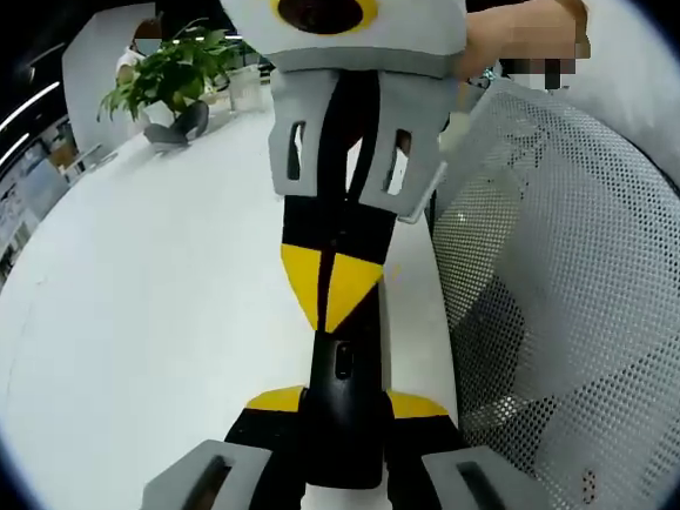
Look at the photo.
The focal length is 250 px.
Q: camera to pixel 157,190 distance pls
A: 29.8 cm.
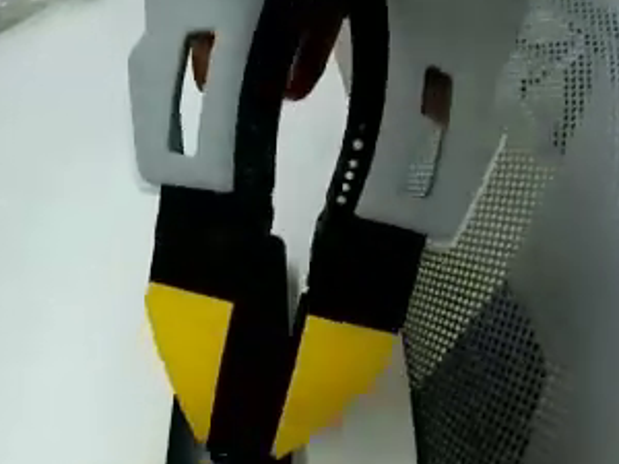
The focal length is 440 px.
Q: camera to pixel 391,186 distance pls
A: 9.5 cm.
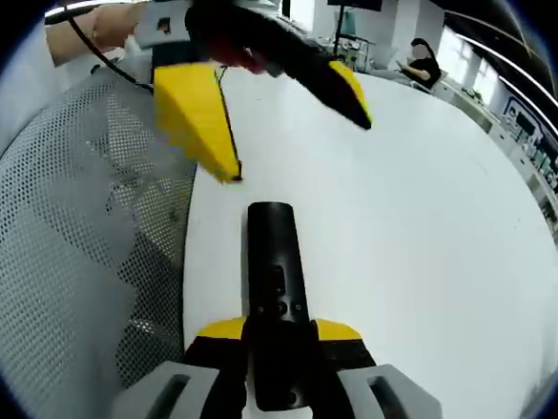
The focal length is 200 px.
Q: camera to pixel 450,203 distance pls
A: 20.7 cm.
